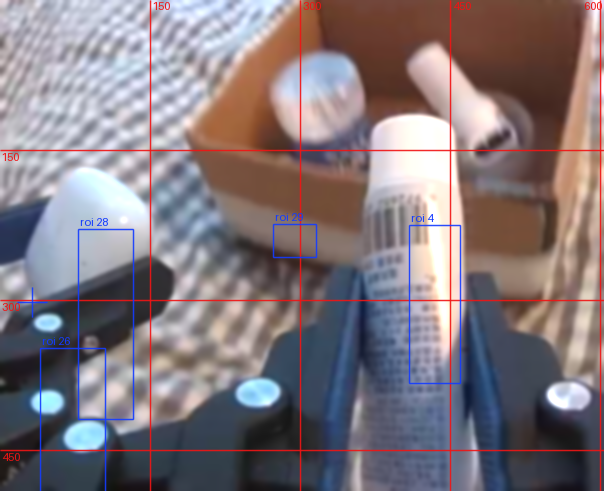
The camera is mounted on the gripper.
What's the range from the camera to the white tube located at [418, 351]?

0.106 meters

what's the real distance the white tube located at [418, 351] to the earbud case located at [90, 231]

0.104 meters

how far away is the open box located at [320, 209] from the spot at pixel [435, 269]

0.213 meters

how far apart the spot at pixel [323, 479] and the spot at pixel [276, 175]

0.251 meters

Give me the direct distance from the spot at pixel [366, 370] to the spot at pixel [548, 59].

0.352 meters

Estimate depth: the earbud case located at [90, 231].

0.162 meters

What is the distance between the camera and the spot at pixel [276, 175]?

0.316 meters

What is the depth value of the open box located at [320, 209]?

0.320 meters

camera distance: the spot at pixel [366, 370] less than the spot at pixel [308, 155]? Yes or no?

yes

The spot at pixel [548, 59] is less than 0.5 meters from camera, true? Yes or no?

yes

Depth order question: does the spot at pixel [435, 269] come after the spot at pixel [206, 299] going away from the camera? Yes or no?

no

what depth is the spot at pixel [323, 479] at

0.077 meters

